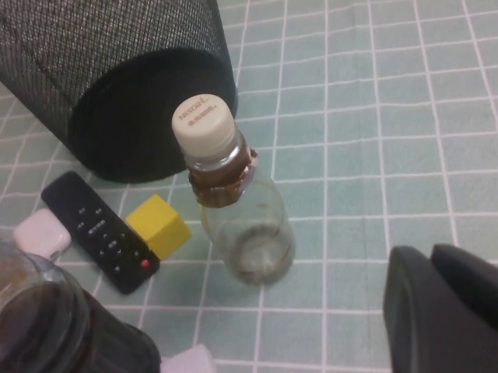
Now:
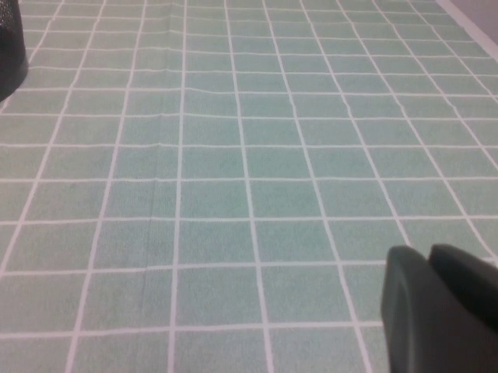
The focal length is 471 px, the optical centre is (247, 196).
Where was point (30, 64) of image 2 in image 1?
[238, 90]
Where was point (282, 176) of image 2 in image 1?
[486, 209]
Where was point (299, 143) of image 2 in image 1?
out of view
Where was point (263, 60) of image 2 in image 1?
[458, 52]
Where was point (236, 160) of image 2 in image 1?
[438, 191]
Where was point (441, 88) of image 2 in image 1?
out of view
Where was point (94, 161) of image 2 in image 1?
[309, 198]
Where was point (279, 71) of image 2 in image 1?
[477, 67]
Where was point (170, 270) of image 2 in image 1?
hidden
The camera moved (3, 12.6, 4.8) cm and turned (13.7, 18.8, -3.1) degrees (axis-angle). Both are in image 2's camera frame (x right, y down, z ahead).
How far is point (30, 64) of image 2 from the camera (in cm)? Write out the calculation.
Match in image 1: (238, 90)
Lens distortion: small
With the camera's turn undone = (238, 90) rotated by (-13.7, -18.8, 3.1) degrees = (81, 198)
Shift in y = 198 - 64 = 134 px
Pixels from centre = 198 - 196 = 2 px
Depth = (focal length * move down - pixels from centre * move ahead) / shift = (471 * 12.6 - 2 * 4.8) / 134 = (5934.6 - 9.6) / 134 = 5925 / 134 = 44.2 cm
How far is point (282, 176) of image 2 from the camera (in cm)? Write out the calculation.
Match in image 1: (486, 209)
Lens distortion: small
With the camera's turn undone = (486, 209) rotated by (-13.7, -18.8, 3.1) degrees = (315, 327)
Shift in y = 327 - 176 = 151 px
Pixels from centre = 327 - 196 = 131 px
Depth = (focal length * move down - pixels from centre * move ahead) / shift = (471 * 12.6 - 131 * 4.8) / 151 = (5934.6 - 628.8) / 151 = 5305.8 / 151 = 35.1 cm
